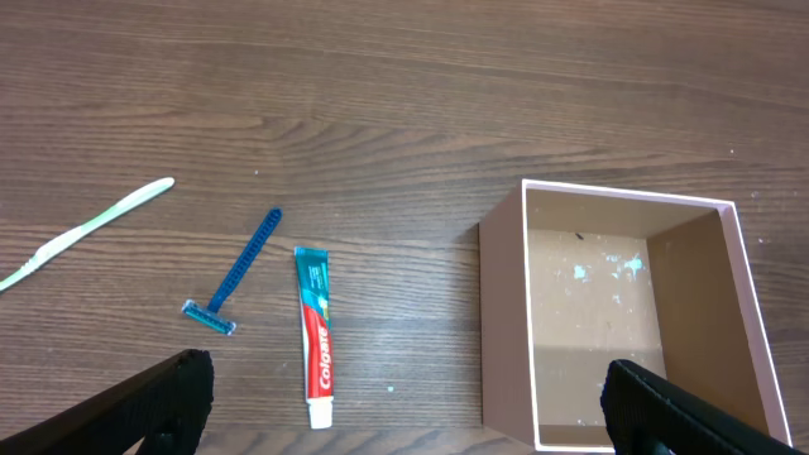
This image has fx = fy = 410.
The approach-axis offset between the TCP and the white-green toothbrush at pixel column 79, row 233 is 23 cm.
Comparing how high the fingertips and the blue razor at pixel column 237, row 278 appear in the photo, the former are lower.
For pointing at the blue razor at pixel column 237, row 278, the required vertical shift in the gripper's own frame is down.
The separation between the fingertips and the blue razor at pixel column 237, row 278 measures 29 cm.
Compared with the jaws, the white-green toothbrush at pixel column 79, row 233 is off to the left.
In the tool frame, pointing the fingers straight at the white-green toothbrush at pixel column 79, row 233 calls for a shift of 27 cm left and 8 cm down.
